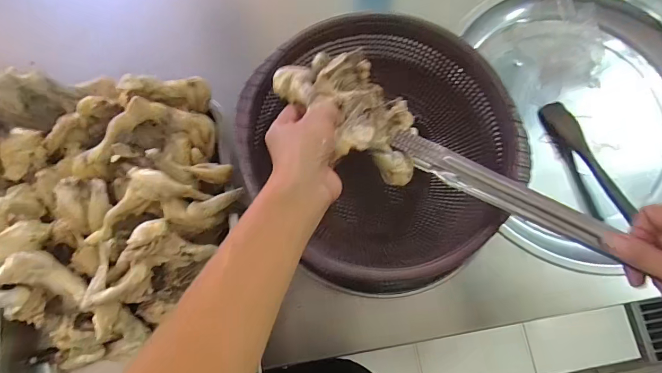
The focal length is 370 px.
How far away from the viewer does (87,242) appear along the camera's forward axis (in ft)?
1.294

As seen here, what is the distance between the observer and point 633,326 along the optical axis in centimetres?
136.6

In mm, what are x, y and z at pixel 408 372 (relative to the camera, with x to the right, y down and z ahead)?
(288, 687, 1355)

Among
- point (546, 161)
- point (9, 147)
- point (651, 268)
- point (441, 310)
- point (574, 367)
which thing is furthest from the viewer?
point (574, 367)

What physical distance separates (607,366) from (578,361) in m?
0.113

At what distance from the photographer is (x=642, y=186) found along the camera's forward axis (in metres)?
0.649

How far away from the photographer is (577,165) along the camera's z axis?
0.607 meters

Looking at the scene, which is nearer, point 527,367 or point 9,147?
point 9,147

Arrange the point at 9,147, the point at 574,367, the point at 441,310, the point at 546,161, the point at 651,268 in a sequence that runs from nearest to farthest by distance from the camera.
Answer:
the point at 651,268, the point at 9,147, the point at 546,161, the point at 441,310, the point at 574,367

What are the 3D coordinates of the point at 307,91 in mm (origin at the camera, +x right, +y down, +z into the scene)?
(-24, -99, 381)

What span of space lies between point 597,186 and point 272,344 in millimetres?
688

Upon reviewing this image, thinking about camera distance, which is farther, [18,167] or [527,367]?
[527,367]

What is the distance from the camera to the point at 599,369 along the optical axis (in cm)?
128.0

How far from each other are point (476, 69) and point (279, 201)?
0.320 metres

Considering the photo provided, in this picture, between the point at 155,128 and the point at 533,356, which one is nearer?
the point at 155,128

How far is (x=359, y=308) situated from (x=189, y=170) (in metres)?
0.558

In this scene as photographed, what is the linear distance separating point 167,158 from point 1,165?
18.5 cm

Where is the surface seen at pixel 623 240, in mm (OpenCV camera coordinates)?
(247, 46, 309)

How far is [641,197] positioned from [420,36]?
51.9 centimetres

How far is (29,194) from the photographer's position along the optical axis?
0.420 meters

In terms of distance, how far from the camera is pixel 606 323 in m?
1.282

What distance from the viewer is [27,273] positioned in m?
0.373

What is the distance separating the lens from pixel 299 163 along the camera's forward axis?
0.299 meters
